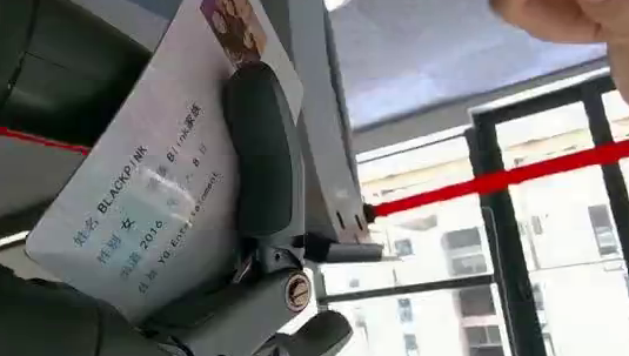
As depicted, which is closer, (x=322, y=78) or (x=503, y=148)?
(x=322, y=78)

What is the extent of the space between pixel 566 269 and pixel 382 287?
1089 mm

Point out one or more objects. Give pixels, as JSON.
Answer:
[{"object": "card", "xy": [155, 175]}]

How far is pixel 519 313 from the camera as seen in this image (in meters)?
3.01

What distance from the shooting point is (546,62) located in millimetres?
2995

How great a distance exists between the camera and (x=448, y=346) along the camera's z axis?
3.20 meters

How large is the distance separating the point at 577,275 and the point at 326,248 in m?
2.34

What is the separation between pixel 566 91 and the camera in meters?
3.23

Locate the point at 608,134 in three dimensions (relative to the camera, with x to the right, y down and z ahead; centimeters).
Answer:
(167.7, -24.7, 311.1)

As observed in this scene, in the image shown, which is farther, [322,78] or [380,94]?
[380,94]

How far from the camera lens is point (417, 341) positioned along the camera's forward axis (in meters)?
3.27

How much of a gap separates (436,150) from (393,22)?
1.38m

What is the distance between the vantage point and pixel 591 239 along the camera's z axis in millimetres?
2956

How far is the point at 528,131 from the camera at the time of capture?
3.30 m

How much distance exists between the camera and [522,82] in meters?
3.21

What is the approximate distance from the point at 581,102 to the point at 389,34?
4.920 feet

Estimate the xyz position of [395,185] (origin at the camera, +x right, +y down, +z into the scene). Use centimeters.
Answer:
(54.0, 5.0, 354.7)
